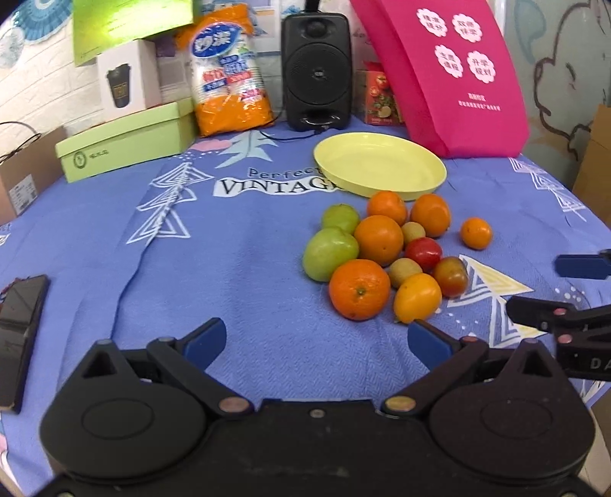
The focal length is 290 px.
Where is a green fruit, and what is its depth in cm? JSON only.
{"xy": [332, 247], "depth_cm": 21.0}
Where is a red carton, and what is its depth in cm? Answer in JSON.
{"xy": [374, 106], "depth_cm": 49.5}
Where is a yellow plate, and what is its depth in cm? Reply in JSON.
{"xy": [366, 164], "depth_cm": 39.0}
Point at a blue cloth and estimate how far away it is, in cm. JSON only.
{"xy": [202, 233], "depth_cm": 27.3}
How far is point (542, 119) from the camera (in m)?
0.66
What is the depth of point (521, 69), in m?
0.54
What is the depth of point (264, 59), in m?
0.50
